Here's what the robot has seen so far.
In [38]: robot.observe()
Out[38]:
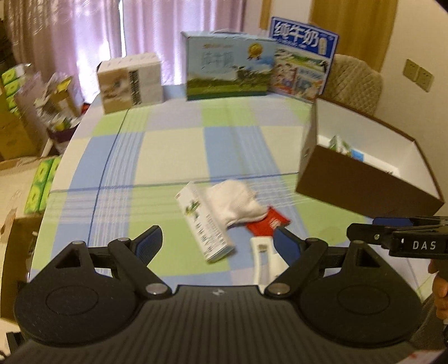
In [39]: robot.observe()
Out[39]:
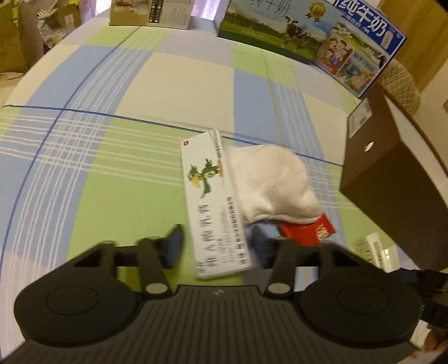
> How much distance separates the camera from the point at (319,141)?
approx. 30.5 cm
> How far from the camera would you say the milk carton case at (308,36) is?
approx. 40.7 cm
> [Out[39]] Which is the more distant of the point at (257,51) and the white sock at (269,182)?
the point at (257,51)
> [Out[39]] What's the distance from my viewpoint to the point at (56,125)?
approx. 18.1 cm
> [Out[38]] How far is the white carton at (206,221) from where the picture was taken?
approx. 29.3 cm
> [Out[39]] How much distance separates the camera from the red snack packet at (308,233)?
approx. 18.6 cm
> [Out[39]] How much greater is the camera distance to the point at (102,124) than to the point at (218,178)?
approx. 3.4 cm
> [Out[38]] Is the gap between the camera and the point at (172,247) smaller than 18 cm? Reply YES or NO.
NO
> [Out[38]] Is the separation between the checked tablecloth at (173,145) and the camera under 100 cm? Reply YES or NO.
YES
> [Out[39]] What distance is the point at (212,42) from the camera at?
approx. 38.1 cm
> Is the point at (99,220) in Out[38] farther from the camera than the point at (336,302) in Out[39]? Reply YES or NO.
YES
